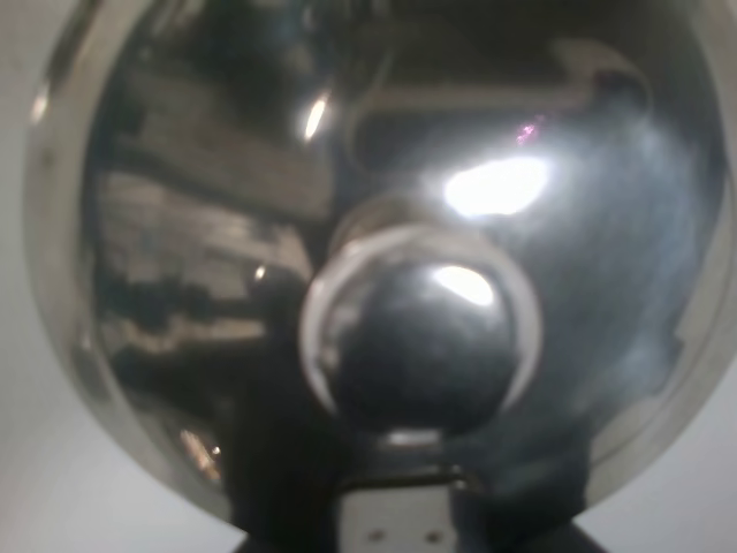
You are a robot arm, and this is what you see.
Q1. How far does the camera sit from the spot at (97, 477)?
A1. 211 millimeters.

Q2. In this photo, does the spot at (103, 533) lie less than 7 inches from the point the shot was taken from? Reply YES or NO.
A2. NO.

